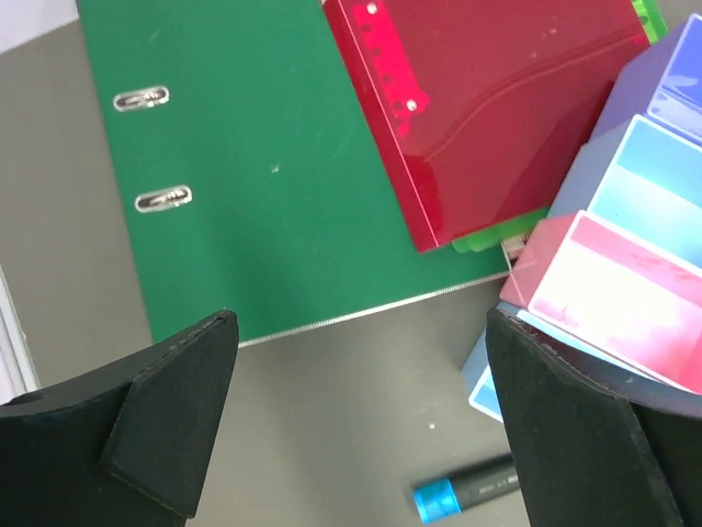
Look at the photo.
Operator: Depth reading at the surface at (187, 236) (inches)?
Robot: roughly 12.2 inches
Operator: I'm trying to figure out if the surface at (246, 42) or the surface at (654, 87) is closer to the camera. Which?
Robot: the surface at (654, 87)
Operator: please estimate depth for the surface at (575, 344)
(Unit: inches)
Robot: roughly 11.3 inches
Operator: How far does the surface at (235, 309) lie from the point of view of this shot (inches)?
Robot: roughly 12.1 inches
